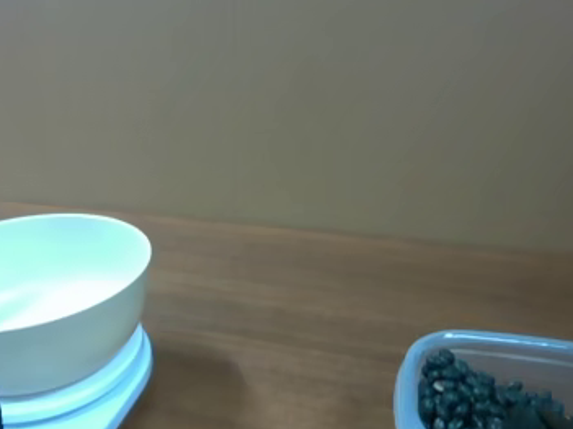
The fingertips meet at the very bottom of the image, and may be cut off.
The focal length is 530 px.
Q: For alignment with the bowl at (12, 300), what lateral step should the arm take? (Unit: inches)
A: left by 7.5
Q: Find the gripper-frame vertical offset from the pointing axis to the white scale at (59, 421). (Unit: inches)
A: down by 6.6
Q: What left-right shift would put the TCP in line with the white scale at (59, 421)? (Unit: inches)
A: left by 4.9
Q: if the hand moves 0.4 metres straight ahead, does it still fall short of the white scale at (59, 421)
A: no
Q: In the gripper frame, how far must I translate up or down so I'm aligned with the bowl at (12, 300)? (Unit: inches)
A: down by 5.6
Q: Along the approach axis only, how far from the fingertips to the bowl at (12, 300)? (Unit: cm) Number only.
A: 27.2
